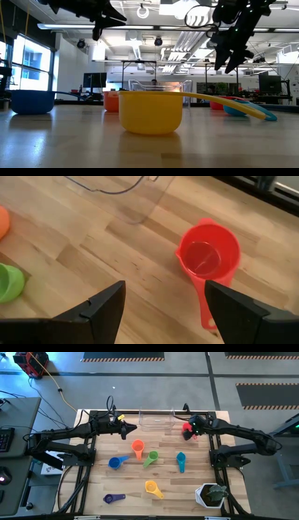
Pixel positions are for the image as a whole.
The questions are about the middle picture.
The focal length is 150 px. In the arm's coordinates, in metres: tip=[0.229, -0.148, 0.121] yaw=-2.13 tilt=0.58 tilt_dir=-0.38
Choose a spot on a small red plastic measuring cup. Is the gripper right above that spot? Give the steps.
Small red plastic measuring cup: at (208, 257)
Spot straight below the gripper: (168, 290)
Error right in the image ~ 0.066 m
Error up in the image ~ 0.052 m
Image right, in the arm's axes = (cos(yaw), sin(yaw)) = (cos(-2.13), sin(-2.13)) = (-0.531, -0.848)
Image up, in the arm's axes = (-sin(yaw), cos(yaw)) = (0.848, -0.531)
Move = error right * image right + error up * image up = 0.066 * (-0.531, -0.848) + 0.052 * (0.848, -0.531) = (0.009, -0.084) m
Target = tip + move = (0.229, -0.148) + (0.009, -0.084) = (0.238, -0.232) m
Distance to move = sqrt(0.009**2 + (-0.084)**2) = 0.084 m
Lined up (within 0.02 m)? 0.084 >= 0.02, so no
